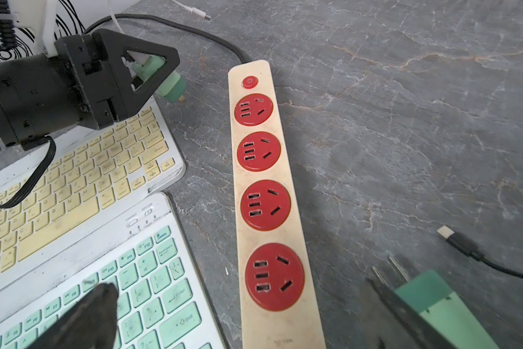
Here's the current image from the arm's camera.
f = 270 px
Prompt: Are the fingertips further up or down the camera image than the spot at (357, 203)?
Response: down

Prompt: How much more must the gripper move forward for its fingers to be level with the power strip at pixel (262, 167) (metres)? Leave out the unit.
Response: 0.119

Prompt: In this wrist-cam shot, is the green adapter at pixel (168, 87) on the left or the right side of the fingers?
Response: left

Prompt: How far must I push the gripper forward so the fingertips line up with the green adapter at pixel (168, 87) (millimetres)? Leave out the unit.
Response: 208

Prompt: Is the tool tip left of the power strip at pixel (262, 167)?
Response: yes

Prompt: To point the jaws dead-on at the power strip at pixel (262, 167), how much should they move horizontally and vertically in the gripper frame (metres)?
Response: 0.017 right and 0.025 down

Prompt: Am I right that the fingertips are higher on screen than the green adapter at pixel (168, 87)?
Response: no

